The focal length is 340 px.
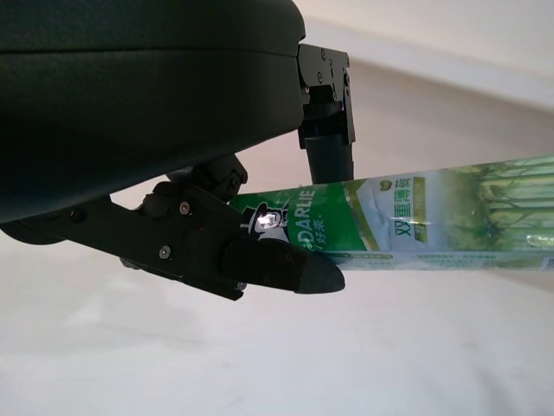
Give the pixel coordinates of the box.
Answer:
(415, 217)

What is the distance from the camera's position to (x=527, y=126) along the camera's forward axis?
21.54 inches

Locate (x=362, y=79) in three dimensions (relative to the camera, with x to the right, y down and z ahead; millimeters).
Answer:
(143, -209, 564)

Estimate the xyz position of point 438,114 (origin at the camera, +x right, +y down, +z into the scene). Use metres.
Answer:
(0.269, -0.149, 0.559)

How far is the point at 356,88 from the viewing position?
0.57 meters

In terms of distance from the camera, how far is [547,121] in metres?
0.54

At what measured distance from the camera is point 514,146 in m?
0.55

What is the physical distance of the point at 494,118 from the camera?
551 mm

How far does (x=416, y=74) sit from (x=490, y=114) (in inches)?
5.38

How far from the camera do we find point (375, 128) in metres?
0.57

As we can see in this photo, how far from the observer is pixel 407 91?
0.56m

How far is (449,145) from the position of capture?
56.5 cm
